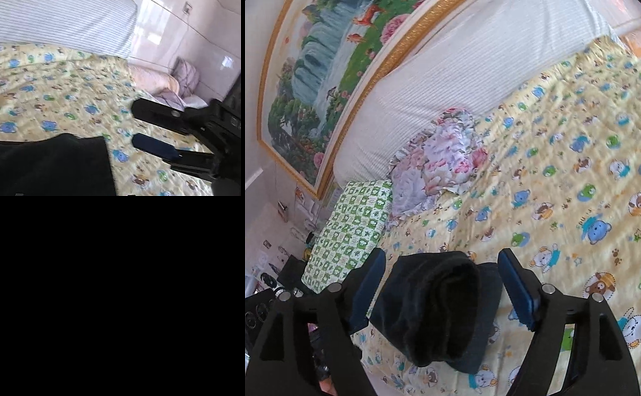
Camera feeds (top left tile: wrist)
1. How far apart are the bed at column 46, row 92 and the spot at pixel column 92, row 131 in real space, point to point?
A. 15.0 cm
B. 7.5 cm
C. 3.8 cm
A
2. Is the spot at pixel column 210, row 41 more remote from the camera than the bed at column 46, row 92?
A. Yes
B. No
A
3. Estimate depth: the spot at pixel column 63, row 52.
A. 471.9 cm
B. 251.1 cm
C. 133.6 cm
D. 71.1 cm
D
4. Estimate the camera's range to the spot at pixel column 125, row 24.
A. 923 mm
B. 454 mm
A
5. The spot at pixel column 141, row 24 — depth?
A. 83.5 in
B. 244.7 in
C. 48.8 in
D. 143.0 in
C
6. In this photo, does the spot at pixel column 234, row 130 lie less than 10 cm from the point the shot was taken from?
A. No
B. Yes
A
